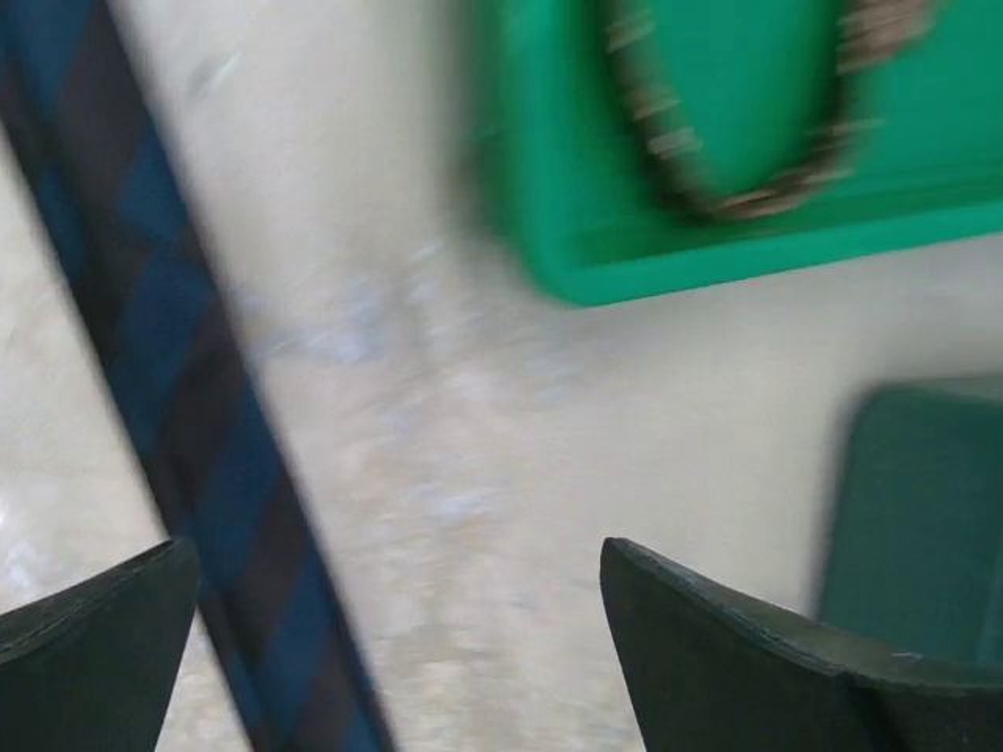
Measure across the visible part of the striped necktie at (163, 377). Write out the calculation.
Actual size ≈ 4.1 cm
Edge pixels: (113, 398), (237, 349)
Size in pixels = √((237 - 113)² + (398 - 349)²) = 133 px
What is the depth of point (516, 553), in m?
0.276
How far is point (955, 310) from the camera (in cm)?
31.9
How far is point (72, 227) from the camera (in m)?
0.199
